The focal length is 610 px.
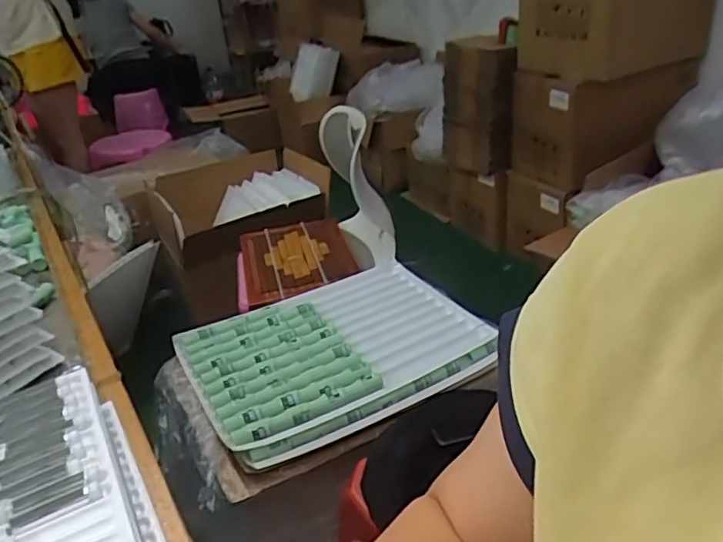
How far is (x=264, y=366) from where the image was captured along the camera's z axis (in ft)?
3.051

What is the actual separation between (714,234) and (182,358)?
35.69 inches

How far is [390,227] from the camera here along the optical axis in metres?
1.327

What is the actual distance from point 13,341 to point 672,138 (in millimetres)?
1640

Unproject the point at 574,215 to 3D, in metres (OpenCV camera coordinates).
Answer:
(0.613, -0.158, 1.739)

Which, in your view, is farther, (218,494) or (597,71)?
(597,71)

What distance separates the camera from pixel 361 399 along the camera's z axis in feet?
2.841

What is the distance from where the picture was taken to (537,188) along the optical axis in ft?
7.252

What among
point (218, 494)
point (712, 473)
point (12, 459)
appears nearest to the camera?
point (712, 473)

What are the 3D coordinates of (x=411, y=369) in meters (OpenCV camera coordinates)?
(0.075, 0.148, 0.912)

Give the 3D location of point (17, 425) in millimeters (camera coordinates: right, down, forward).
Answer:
(-292, 131, 514)

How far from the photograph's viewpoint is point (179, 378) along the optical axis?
1.030 m

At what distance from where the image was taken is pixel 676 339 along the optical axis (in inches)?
8.36

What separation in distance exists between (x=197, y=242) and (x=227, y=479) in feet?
3.058

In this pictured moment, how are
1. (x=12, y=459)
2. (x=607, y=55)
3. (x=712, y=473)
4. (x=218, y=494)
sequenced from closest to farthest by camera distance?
(x=712, y=473), (x=12, y=459), (x=218, y=494), (x=607, y=55)

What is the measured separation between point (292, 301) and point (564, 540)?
901 mm

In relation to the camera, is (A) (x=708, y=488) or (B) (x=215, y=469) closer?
(A) (x=708, y=488)

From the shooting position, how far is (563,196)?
2001 mm

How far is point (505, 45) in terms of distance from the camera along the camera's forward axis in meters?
2.049

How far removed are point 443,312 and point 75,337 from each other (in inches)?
22.46

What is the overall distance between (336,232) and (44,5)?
1417 mm

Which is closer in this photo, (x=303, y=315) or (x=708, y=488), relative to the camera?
(x=708, y=488)

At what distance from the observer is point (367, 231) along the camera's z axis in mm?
1483
